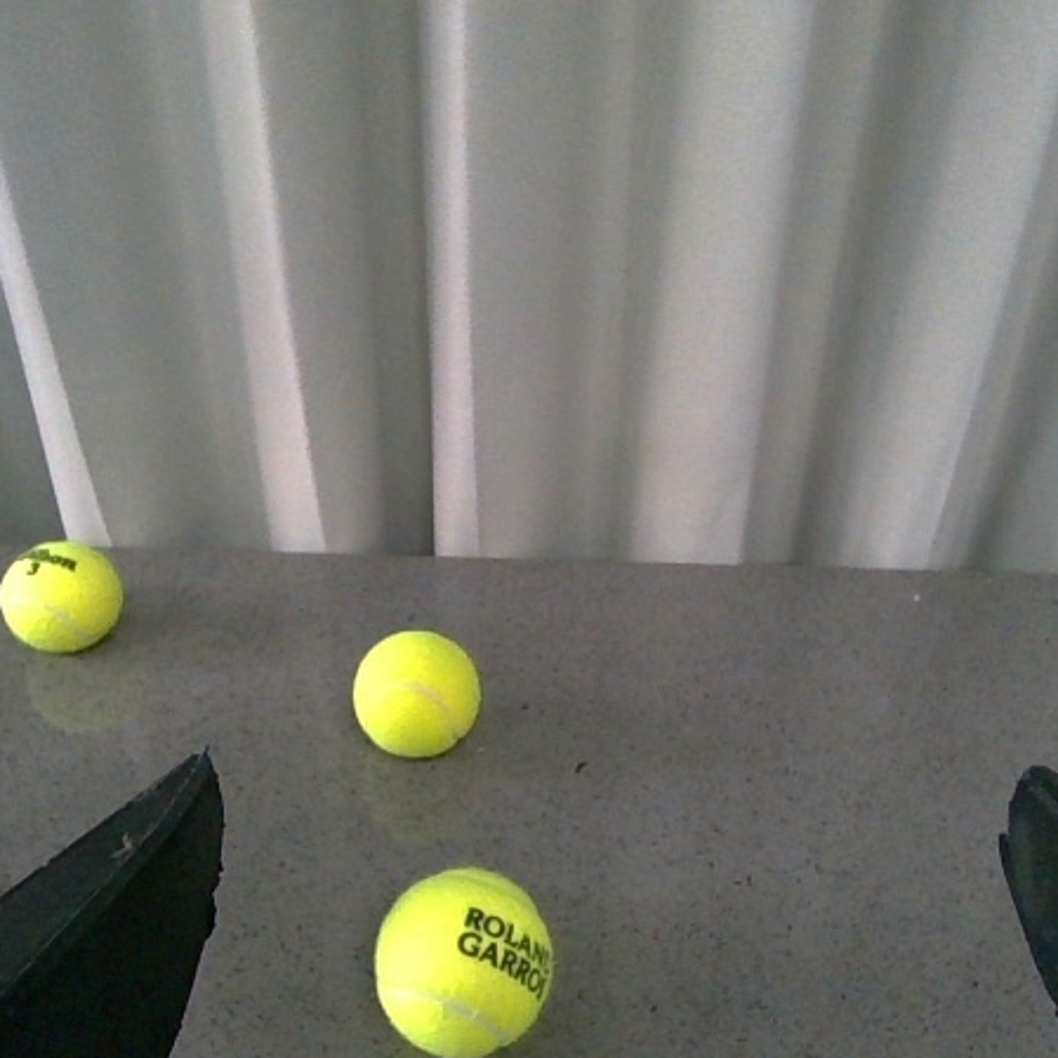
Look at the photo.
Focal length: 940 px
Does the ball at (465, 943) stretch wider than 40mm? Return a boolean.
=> True
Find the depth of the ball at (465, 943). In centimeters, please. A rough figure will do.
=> About 33cm
